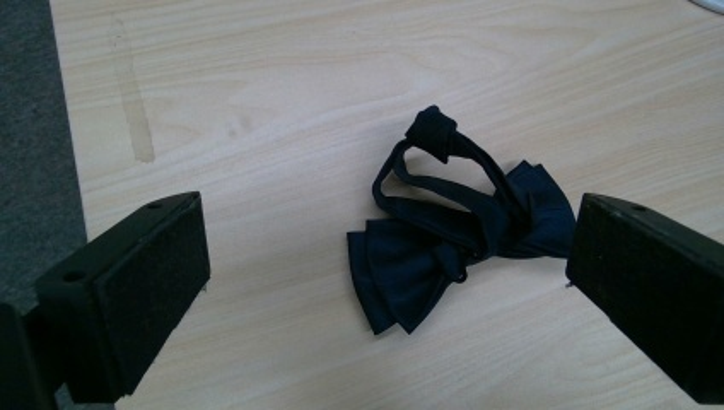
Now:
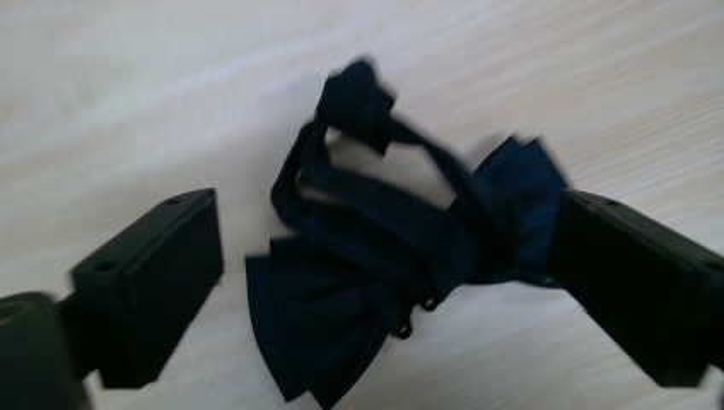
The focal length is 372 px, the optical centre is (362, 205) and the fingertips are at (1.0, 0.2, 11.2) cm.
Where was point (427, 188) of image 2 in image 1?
[475, 186]
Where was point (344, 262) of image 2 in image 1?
[418, 235]
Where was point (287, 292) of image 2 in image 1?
[378, 256]
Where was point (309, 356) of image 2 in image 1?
[394, 299]
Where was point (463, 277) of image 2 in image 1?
[498, 246]
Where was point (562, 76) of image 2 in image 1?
[552, 127]
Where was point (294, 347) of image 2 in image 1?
[383, 293]
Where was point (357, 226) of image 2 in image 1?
[429, 210]
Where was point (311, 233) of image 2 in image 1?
[399, 213]
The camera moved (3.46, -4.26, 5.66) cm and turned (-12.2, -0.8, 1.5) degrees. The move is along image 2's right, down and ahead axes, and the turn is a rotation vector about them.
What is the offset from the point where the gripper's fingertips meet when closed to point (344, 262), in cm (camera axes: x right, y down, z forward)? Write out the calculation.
Same point in image 1: (418, 235)
Lens distortion: small
With the camera's turn undone = (418, 235) rotated by (12.2, 0.8, -1.5) degrees = (423, 154)
Disparity in y = 154 - 262 = -108 px
Pixels from centre = 154 - 205 = -51 px
Depth = (focal length × move down - pixels from centre × move ahead) / disparity = (372 × (-4.26) - (-51) × 5.66) / (-108) = (-1584.72 - (-288.66)) / (-108) = -1296.06 / (-108) = 12.0 cm
Right of the camera = (x - centre x) × depth / focal length = (344 - 362) × 12.0 / 372 = -0.6 cm
Down from the camera = (y - centre y) × depth / focal length = (262 - 205) × 12.0 / 372 = 1.8 cm
From the fingertips = (right, down, depth) - fingertips = (-0.6, 1.8, 12.0) - (1.0, 0.2, 11.2) = (-1.6, 1.6, 0.8) cm
Between the fingers? maybe
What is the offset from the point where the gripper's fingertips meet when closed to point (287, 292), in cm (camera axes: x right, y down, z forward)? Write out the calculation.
Same point in image 1: (378, 256)
Lens distortion: small
With the camera's turn undone = (378, 256) rotated by (12.2, 0.8, -1.5) degrees = (383, 176)
Disparity in y = 176 - 292 = -116 px
Pixels from centre = 176 - 205 = -29 px
Depth = (focal length × move down - pixels from centre × move ahead) / disparity = (372 × (-4.26) - (-29) × 5.66) / (-116) = (-1584.72 - (-164.14)) / (-116) = -1420.58 / (-116) = 12.2 cm
Right of the camera = (x - centre x) × depth / focal length = (287 - 362) × 12.2 / 372 = -2.5 cm
Down from the camera = (y - centre y) × depth / focal length = (292 - 205) × 12.2 / 372 = 2.9 cm
From the fingertips = (right, down, depth) - fingertips = (-2.5, 2.9, 12.2) - (1.0, 0.2, 11.2) = (-3.5, 2.7, 1.0) cm
Between the fingers? no
